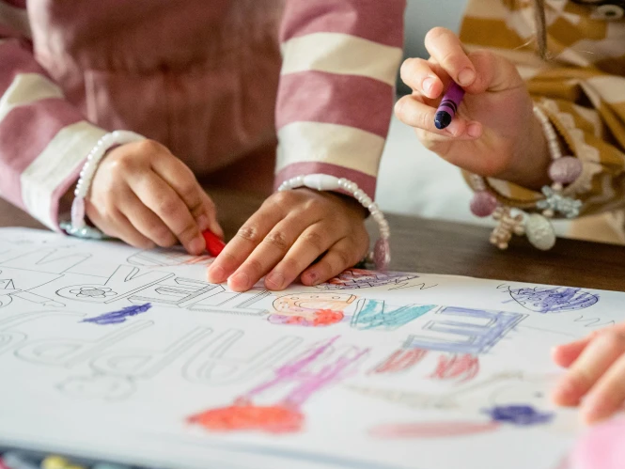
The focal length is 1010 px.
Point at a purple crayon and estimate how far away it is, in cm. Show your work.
Position in the image: (448, 106)
Edges: (438, 129), (458, 85)
Span in pixels = √((458 - 438)² + (129 - 85)²) = 48 px
Physical span ≈ 2.6 cm
Depth = focal length · physical span / span in pixels = 1010 · 2.6 / 48 = 54.7 cm
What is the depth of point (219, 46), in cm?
77.1
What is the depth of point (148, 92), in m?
0.751
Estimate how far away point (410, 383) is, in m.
0.427
